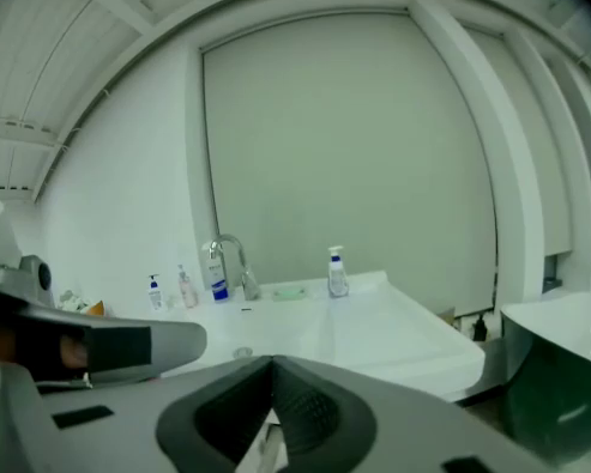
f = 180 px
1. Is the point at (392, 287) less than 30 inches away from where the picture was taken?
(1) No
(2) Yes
(2)
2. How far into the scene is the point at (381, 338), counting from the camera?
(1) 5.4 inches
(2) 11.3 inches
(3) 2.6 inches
(2)
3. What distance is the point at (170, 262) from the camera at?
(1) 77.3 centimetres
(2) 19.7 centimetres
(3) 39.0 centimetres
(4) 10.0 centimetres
(1)
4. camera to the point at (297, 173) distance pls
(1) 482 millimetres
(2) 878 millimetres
(2)
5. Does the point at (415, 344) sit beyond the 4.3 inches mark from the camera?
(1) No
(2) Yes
(2)
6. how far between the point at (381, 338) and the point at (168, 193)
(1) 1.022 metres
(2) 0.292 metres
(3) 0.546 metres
(1)
